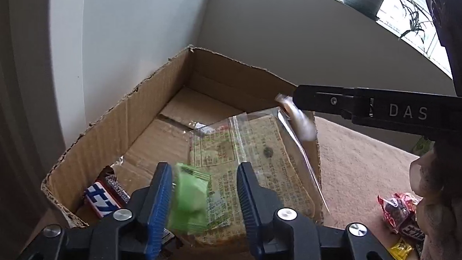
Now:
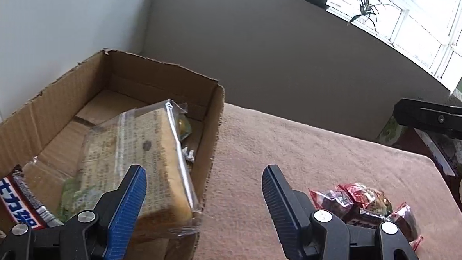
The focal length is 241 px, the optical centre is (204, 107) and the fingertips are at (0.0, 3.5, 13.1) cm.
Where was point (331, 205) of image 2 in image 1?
[393, 211]
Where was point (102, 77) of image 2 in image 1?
[184, 74]
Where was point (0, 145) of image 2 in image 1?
[94, 145]
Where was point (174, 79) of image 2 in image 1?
[256, 82]
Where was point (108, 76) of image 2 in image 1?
[190, 73]
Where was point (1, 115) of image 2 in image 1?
[86, 112]
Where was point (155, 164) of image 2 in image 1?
[284, 171]
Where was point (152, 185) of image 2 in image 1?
[288, 192]
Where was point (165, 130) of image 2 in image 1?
[284, 138]
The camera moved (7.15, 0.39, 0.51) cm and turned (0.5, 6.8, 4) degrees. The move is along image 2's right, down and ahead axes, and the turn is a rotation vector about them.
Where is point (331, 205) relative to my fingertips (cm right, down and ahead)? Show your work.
Match in image 1: (393, 211)
Lens distortion: too large to triangulate
Depth ≈ 22.4 cm
Right of the camera ≈ 14.0 cm
Down from the camera ≈ 10.8 cm
Offset = (right, down, depth) - fingertips = (14.0, 10.8, 22.4) - (0.0, 3.5, 13.1) = (14.0, 7.3, 9.3) cm
If I closed now, would that point be between the fingertips? no
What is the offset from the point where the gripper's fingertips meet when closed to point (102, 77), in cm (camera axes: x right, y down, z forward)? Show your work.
Match in image 1: (184, 74)
Lens distortion: too large to triangulate
Depth ≈ 30.4 cm
Right of the camera ≈ -13.8 cm
Down from the camera ≈ -4.1 cm
Offset = (right, down, depth) - fingertips = (-13.8, -4.1, 30.4) - (0.0, 3.5, 13.1) = (-13.8, -7.6, 17.3) cm
If I closed now, would that point be between the fingertips? no
